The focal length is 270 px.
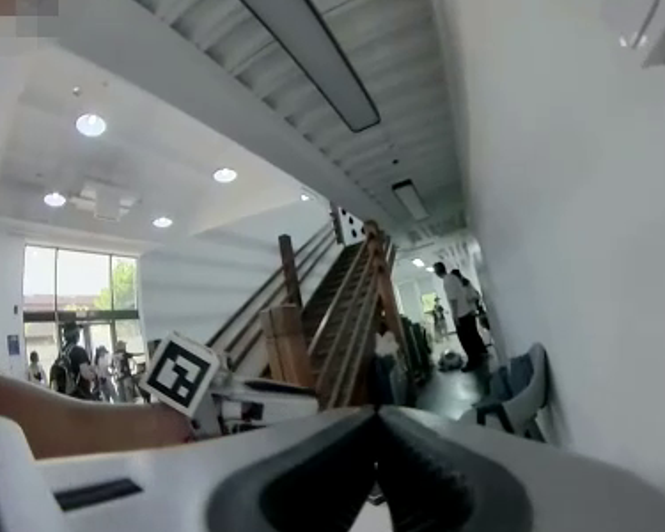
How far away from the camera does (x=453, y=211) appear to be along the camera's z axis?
4.260 metres

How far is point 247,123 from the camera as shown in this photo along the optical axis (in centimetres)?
155.8

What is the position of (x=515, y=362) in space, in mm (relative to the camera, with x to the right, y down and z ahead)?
(1010, 553, 1230)

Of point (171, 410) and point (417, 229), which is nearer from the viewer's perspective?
point (171, 410)

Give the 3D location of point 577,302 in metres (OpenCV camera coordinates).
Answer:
(0.661, 0.099, 0.541)

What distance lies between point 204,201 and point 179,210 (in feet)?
2.460

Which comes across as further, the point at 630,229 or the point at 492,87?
the point at 492,87

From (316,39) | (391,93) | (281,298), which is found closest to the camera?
(316,39)

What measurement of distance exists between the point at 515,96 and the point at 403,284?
4.753 metres

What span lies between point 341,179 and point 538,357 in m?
2.267

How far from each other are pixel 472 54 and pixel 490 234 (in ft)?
4.629

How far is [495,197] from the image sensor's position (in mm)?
1284

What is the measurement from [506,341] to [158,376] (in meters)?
2.982

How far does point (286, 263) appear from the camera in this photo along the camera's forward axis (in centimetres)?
405.4

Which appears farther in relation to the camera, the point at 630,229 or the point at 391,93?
the point at 391,93

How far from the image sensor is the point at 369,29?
3.928 ft

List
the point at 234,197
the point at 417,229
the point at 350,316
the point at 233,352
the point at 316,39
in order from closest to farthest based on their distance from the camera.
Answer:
1. the point at 316,39
2. the point at 350,316
3. the point at 233,352
4. the point at 417,229
5. the point at 234,197

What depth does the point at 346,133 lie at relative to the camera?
209.8 cm

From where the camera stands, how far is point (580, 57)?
0.240m

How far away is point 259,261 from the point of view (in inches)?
145.89

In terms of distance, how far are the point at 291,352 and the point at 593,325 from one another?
1.255 m

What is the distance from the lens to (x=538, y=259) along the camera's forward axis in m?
0.823

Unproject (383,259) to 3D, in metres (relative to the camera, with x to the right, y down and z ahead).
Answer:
(0.653, -0.081, 3.368)
